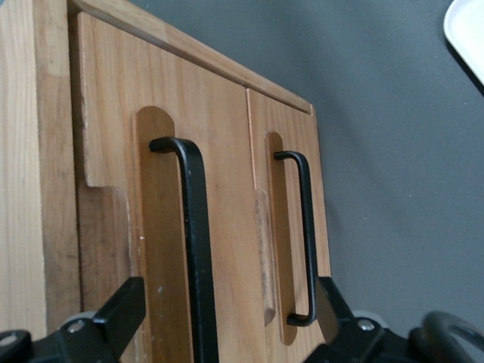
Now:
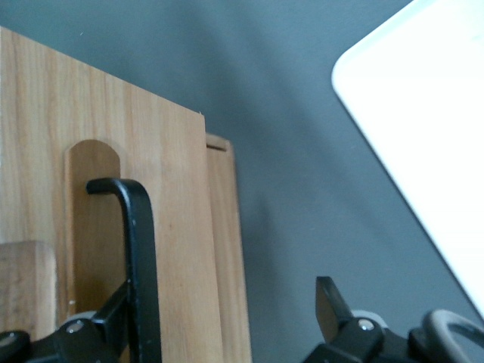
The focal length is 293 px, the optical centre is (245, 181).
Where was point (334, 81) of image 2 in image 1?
[444, 27]
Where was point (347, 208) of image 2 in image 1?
[456, 170]
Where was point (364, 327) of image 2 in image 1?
on the gripper
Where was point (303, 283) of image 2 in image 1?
[399, 252]
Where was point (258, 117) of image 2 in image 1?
[346, 76]
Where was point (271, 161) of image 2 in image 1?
[361, 123]
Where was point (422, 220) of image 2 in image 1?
out of view
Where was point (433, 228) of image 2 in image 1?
out of view
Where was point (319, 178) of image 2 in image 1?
[420, 138]
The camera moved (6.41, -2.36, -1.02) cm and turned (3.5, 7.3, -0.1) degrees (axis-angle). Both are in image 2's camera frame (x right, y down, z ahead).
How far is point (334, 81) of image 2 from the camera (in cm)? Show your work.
Same point in image 1: (444, 27)
Lens distortion: small
With the camera's turn undone = (444, 27) rotated by (-3.5, -7.3, 0.1) degrees = (389, 59)
Disparity in x = 389 − 334 = 55 px
Pixels from centre = 389 − 245 = 144 px
Depth = (focal length × move right − pixels from centre × move ahead) ÷ disparity = (293 × 6.41 − 144 × (-1.02)) ÷ 55 = (1878.13 − (-146.88)) ÷ 55 = 2025.01 ÷ 55 = 36.8 cm
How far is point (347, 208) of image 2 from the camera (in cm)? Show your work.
Same point in image 1: (456, 170)
Lens distortion: small
With the camera's turn undone = (456, 170) rotated by (-3.5, -7.3, 0.1) degrees = (404, 188)
Disparity in x = 404 − 347 = 57 px
Pixels from centre = 404 − 245 = 159 px
Depth = (focal length × move right − pixels from centre × move ahead) ÷ disparity = (293 × 6.41 − 159 × (-1.02)) ÷ 57 = (1878.13 − (-162.18)) ÷ 57 = 2040.31 ÷ 57 = 35.8 cm
